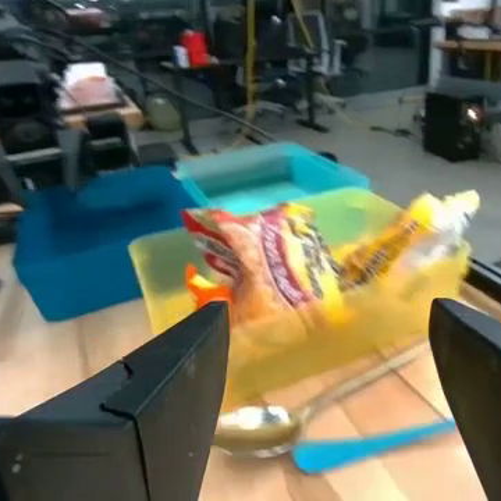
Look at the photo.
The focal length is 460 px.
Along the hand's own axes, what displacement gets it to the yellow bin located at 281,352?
left: 0.8 inches / down: 4.8 inches / forward: 6.8 inches
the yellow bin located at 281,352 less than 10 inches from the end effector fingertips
yep
